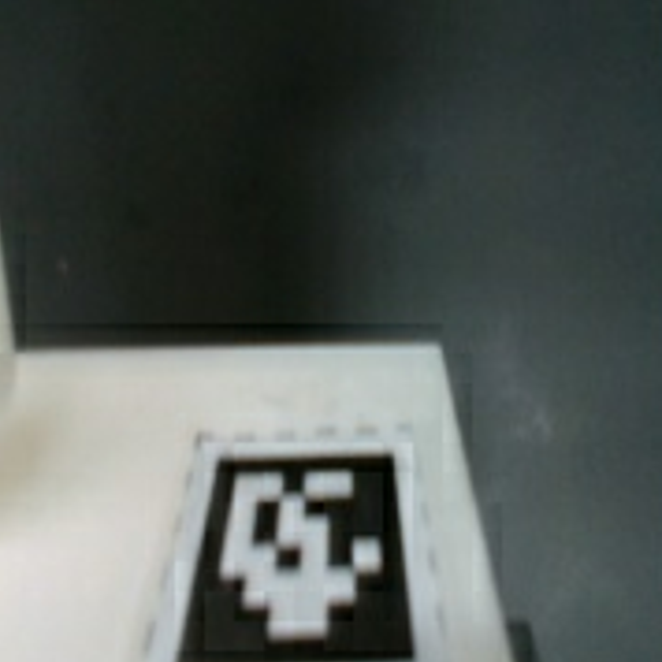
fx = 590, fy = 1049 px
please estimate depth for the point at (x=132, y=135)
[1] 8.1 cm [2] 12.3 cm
2

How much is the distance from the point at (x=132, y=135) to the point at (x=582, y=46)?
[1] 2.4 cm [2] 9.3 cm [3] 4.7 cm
2

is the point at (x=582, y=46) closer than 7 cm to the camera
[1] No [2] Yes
1

